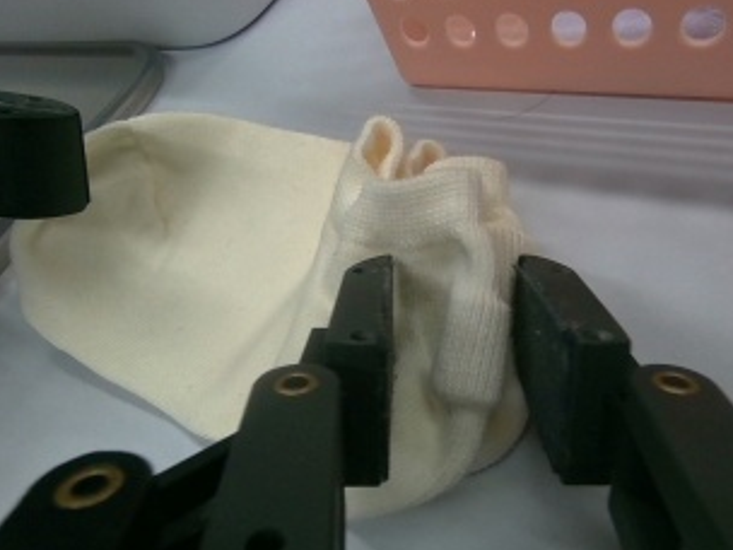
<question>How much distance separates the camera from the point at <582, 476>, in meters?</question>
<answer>It's 0.070 meters away.</answer>
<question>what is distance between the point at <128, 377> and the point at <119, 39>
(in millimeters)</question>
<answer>Straight line: 205 millimeters.</answer>
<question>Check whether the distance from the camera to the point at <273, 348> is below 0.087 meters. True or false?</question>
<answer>False</answer>
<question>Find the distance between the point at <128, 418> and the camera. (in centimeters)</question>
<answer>13.2 centimeters from the camera.</answer>
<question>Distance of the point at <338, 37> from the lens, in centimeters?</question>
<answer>Somewhere near 21.0 centimeters.</answer>
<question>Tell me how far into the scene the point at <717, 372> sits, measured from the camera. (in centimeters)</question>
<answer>9.1 centimeters from the camera.</answer>
